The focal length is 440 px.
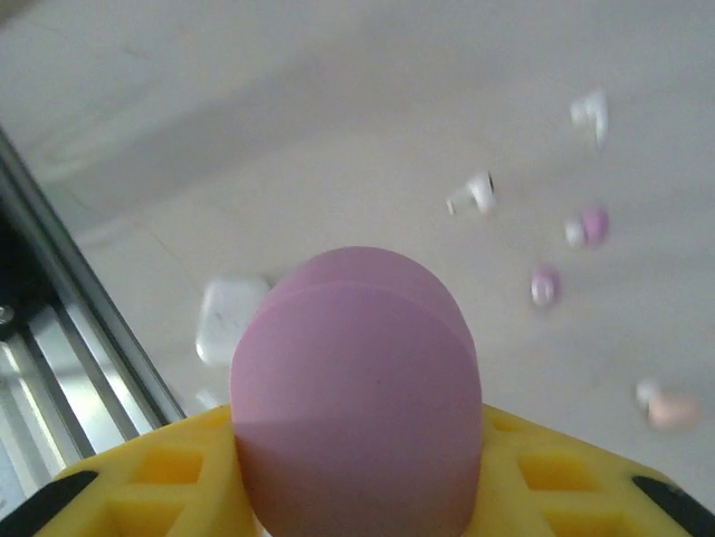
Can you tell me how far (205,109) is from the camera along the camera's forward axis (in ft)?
1.243

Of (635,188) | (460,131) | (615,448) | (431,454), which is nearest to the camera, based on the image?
(431,454)

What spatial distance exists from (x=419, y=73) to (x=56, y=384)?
14.00 inches

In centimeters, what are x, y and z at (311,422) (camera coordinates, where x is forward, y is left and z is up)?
(6.7, 0.7, -2.4)

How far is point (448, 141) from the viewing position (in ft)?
1.039

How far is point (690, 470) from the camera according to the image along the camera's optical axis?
0.216 m

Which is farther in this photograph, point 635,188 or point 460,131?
point 460,131

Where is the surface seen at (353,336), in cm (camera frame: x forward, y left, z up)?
(6.5, 0.0, -1.0)

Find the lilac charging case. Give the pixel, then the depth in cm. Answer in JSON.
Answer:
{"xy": [356, 379], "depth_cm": 6.6}

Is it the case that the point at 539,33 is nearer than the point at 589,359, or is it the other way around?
the point at 589,359

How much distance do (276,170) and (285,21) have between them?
0.165 m

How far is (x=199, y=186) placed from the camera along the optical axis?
1.140 ft

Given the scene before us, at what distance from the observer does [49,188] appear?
0.382 m

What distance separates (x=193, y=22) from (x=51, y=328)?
12.24 inches

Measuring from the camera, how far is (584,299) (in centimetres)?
25.7

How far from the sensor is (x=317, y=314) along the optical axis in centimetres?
6.6

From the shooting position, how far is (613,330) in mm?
247

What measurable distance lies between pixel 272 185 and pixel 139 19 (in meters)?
0.274
